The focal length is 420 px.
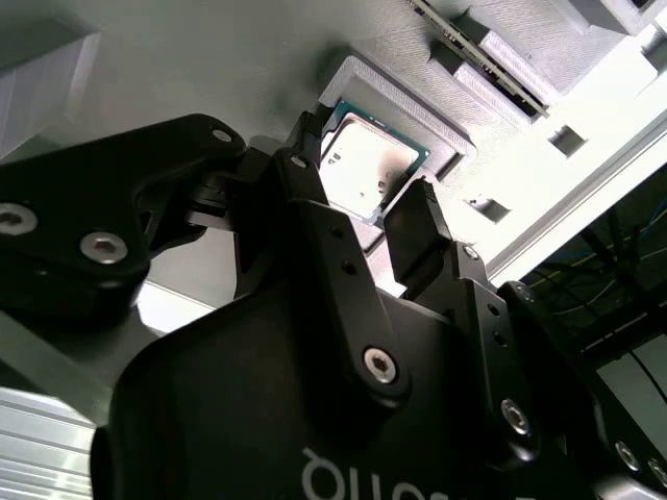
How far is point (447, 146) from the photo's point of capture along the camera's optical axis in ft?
0.482

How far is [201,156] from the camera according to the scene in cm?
9.7

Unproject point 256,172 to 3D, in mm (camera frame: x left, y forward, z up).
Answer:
(21, 115, 21)

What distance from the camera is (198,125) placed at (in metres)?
0.107

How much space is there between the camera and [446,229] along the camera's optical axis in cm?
13.6

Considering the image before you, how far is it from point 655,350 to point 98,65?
1313 mm

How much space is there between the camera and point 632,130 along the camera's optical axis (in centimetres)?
16.3

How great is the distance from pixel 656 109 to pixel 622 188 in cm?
3.4

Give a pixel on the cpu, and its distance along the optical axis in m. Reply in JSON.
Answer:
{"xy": [366, 166], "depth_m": 0.147}

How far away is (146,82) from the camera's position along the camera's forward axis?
0.140 meters

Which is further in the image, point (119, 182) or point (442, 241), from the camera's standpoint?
point (442, 241)

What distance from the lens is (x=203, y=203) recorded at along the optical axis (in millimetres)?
110

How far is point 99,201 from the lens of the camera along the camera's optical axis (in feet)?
0.240

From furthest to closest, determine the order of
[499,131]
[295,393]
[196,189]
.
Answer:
[499,131] → [196,189] → [295,393]

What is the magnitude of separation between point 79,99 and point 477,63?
132 mm

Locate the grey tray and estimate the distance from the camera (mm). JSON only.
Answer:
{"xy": [207, 63], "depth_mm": 136}

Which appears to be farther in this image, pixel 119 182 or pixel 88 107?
pixel 88 107

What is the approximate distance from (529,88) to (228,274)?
0.143 meters

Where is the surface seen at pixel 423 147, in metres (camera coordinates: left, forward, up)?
(-0.033, 0.147, 0.036)
